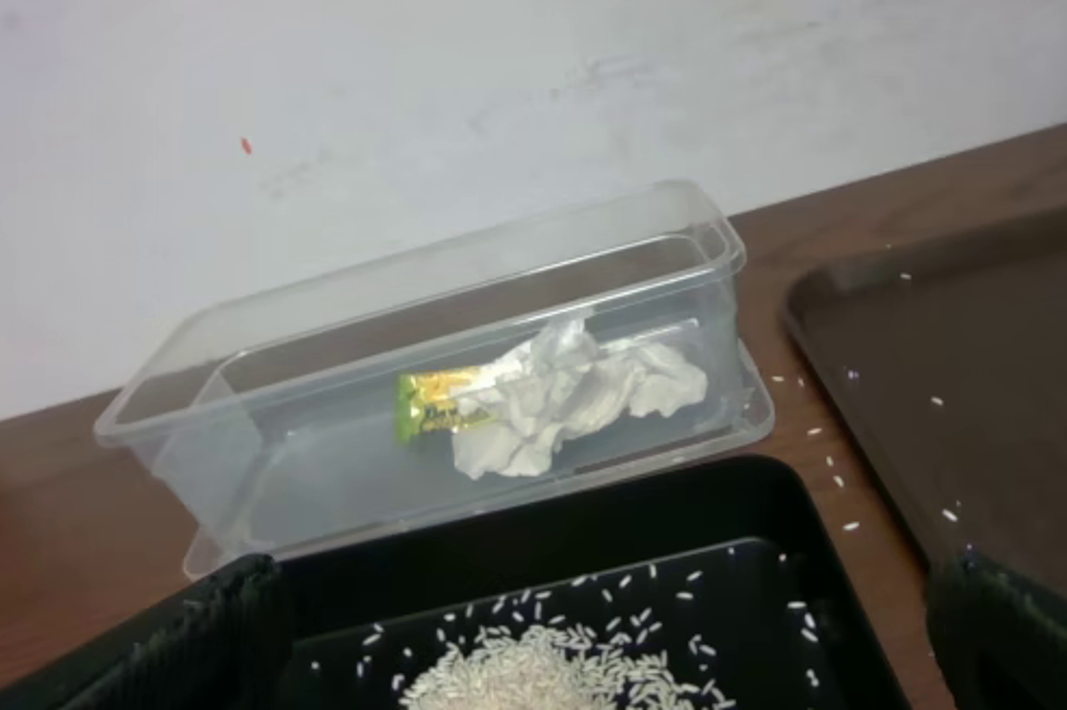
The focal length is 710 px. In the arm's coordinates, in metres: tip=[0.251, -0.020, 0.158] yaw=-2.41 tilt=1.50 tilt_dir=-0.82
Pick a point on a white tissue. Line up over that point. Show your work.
White tissue: pixel (563, 384)
Spot straight below the gripper: below the image
Gap right in the image ≈ -0.046 m
Gap up in the image ≈ 0.230 m
Image right, in the arm's axes = (cos(yaw), sin(yaw)) = (cos(-2.41), sin(-2.41)) = (-0.744, -0.668)
Image up, in the arm's axes = (-sin(yaw), cos(yaw)) = (0.668, -0.744)
Move = gap right × image right + gap up × image up = -0.046 × (-0.744, -0.668) + 0.230 × (0.668, -0.744) = (0.188, -0.140) m
Goal = tip + move = (0.251, -0.020) + (0.188, -0.140) = (0.439, -0.160) m
Distance to move = √(0.188² + (-0.140)²) = 0.234 m
Lined up already (within 0.02 m)? 0.234 ≥ 0.02, so no
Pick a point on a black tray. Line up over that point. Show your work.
Black tray: pixel (721, 520)
Spot straight below the gripper: below the image
Gap right in the image ≈ 0.019 m
Gap up in the image ≈ 0.160 m
Image right, in the arm's axes = (cos(yaw), sin(yaw)) = (cos(-2.41), sin(-2.41)) = (-0.744, -0.668)
Image up, in the arm's axes = (-sin(yaw), cos(yaw)) = (0.668, -0.744)
Move = gap right × image right + gap up × image up = 0.019 × (-0.744, -0.668) + 0.160 × (0.668, -0.744) = (0.093, -0.132) m
Goal = tip + move = (0.251, -0.020) + (0.093, -0.132) = (0.344, -0.152) m
Distance to move = √(0.093² + (-0.132)²) = 0.161 m
Lined up already (within 0.02 m)? 0.161 ≥ 0.02, so no
